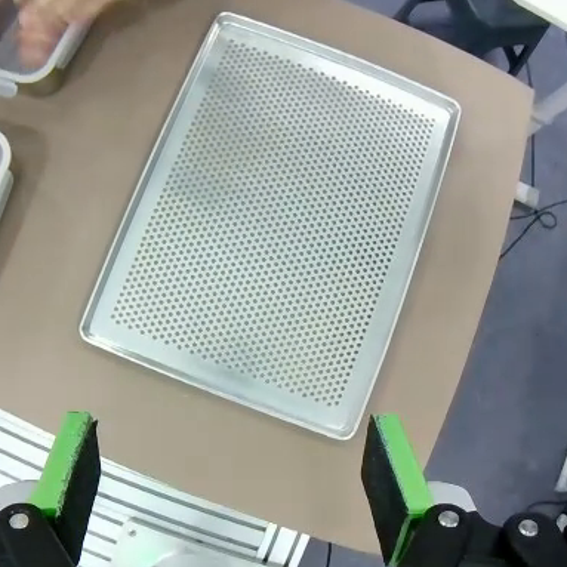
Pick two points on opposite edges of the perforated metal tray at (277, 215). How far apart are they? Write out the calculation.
Physical span ≈ 31.1 cm
Opposite edges: (144, 171), (412, 274)
Span in pixels = √((412 − 144)² + (274 − 171)²) = 287 px
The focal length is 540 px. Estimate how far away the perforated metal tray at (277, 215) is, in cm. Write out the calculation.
Depth = focal length × physical span / span in pixels = 540 × 31.1 / 287 = 58.5 cm
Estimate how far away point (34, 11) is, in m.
0.494
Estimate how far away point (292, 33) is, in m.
0.584
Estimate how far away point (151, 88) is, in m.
0.580
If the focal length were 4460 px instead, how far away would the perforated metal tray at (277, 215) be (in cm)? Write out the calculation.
Depth = focal length × physical span / span in pixels = 4460 × 31.1 / 287 = 483.3 cm
